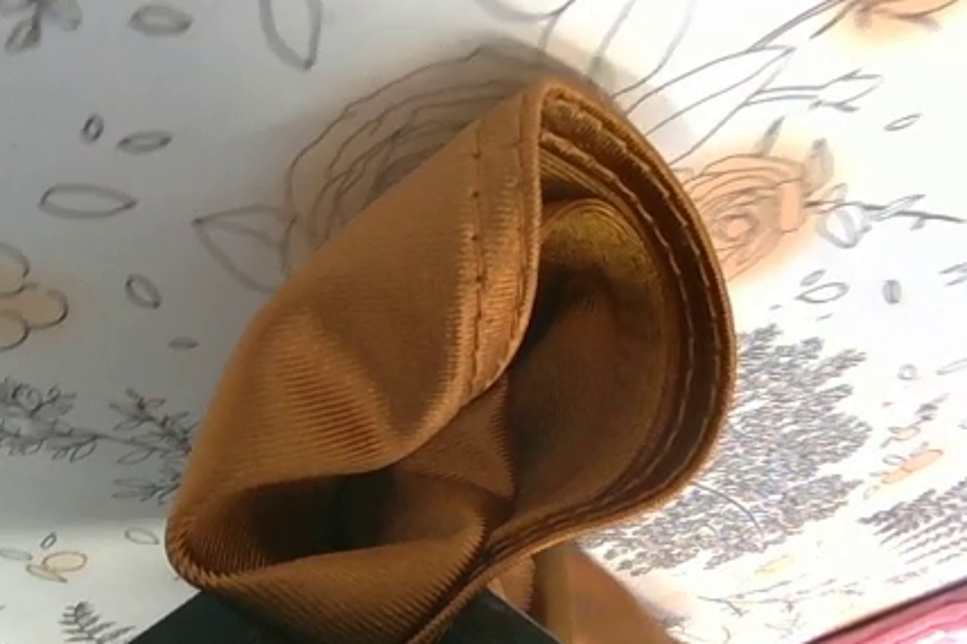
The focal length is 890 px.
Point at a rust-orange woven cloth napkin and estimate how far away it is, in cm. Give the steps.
Position in the image: (491, 373)
Edges: (255, 616), (720, 276)
Size in the image = √((720 - 255)² + (616 - 276)²) = 576 px
Actual size ≈ 6.6 cm
Depth = focal length · actual size / size in the image = 890 · 6.6 / 576 = 10.2 cm
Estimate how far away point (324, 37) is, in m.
0.080
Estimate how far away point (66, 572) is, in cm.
15.6
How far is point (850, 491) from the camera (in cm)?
22.6
